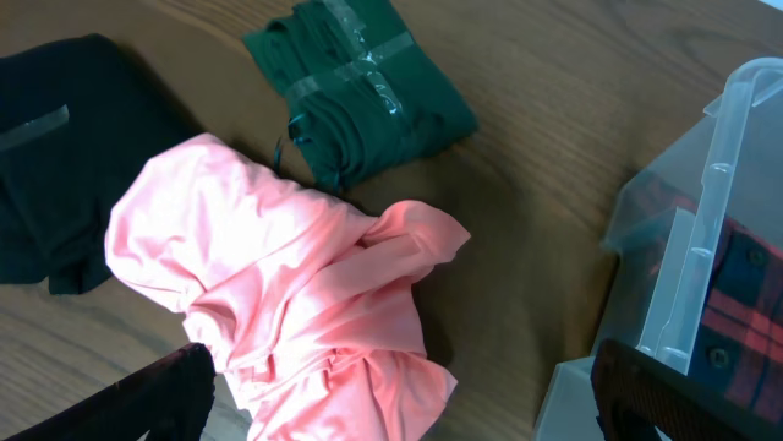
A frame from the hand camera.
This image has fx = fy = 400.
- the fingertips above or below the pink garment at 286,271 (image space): Below
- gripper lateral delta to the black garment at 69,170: Left: 20.8 centimetres
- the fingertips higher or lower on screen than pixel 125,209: Lower
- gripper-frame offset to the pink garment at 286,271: Left: 6.7 centimetres, down: 6.6 centimetres, forward: 14.0 centimetres
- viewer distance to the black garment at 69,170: 25.2 centimetres
